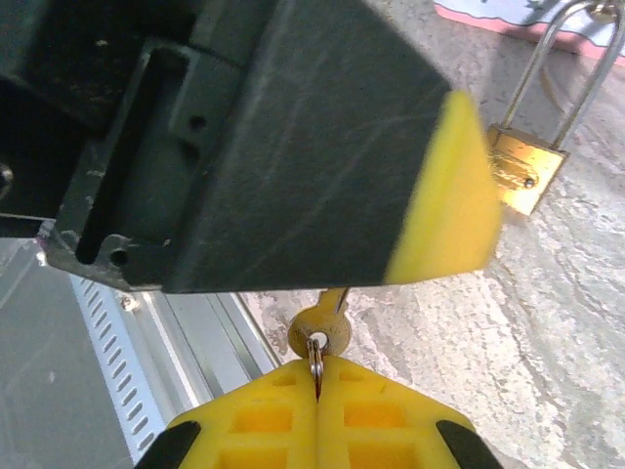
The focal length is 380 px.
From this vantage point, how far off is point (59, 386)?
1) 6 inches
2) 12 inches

2) 12 inches

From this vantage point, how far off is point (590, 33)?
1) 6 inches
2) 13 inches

1) 6 inches

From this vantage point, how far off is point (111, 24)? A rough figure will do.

2 inches

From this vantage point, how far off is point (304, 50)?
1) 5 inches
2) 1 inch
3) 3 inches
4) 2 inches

4) 2 inches

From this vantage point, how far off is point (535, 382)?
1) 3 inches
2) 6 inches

2) 6 inches

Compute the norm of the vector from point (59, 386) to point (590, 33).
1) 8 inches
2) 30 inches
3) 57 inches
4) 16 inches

4) 16 inches

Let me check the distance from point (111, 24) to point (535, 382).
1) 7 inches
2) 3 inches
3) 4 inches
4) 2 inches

1) 7 inches

